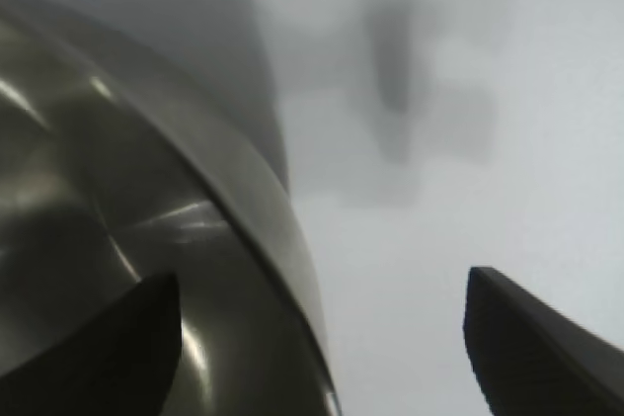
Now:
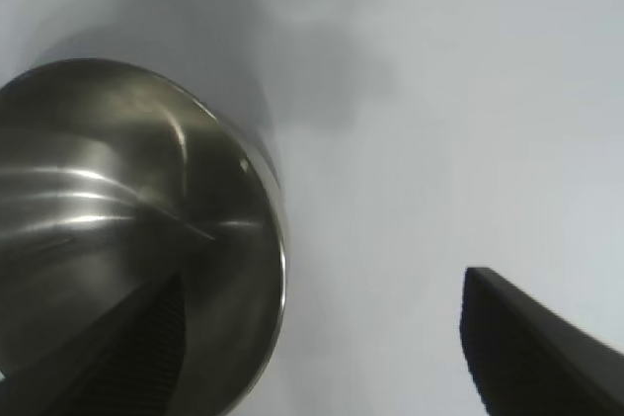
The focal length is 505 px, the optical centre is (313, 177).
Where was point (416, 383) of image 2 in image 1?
[342, 405]
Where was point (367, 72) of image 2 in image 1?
out of view
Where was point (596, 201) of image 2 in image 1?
[586, 96]
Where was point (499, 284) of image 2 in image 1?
on the gripper
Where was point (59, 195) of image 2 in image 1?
out of view
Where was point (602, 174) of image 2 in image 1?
[594, 47]
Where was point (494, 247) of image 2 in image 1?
[424, 201]
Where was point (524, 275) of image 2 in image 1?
[478, 235]
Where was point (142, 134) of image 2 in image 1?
out of view
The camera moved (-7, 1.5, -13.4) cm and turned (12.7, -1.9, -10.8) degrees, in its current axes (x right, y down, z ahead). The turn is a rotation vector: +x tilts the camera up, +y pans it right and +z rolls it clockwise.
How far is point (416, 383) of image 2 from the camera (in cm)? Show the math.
In image 1: (342, 405)
Lens distortion: small
Corrected for the turn = (342, 405) rotated by (-12.7, 1.9, 10.8) degrees = (303, 561)
Parallax in y = 561 − 383 = 178 px
Pixels from centre = 561 − 177 = 384 px
Depth = (focal length × move down − pixels from centre × move ahead) / parallax = (505 × 1.5 − 384 × (-13.4)) / 178 = (757.5 − (-5145.6)) / 178 = 5903.1 / 178 = 33.2 cm
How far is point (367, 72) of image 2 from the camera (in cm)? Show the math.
In image 1: out of view, so can't triangulate
Estimated depth ≈ 31.8 cm
